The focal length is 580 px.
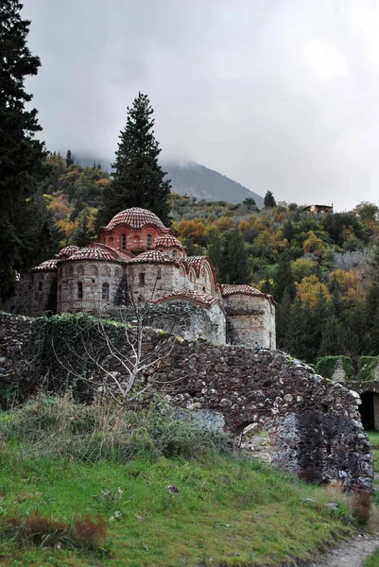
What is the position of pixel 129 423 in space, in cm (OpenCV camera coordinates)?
(-83, 195, 800)

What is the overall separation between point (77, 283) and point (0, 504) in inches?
759

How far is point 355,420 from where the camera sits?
29.0ft

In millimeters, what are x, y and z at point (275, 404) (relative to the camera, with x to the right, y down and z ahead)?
(1370, 1934, 9164)

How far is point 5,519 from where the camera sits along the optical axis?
180 inches

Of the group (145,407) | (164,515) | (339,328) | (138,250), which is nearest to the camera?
(164,515)

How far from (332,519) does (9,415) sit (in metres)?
4.42

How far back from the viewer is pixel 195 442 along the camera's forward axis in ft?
26.0

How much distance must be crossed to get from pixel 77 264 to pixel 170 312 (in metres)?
5.71

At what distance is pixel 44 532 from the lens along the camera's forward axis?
458cm

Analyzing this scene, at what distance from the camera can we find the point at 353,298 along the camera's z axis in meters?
55.7

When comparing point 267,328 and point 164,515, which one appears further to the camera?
point 267,328

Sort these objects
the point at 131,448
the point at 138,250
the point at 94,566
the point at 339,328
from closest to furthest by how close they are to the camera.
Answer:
the point at 94,566 < the point at 131,448 < the point at 138,250 < the point at 339,328

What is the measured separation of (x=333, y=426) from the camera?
29.2 ft

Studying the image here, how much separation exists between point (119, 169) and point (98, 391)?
3320 centimetres

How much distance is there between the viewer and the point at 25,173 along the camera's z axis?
15.6 metres

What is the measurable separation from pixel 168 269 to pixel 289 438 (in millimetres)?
16044

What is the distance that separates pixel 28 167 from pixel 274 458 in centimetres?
1091

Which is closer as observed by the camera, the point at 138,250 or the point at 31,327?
the point at 31,327

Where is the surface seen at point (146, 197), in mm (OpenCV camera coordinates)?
(-2997, -5896, 39656)

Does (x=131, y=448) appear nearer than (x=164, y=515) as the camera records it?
No

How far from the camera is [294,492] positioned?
771 centimetres

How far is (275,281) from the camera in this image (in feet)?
173
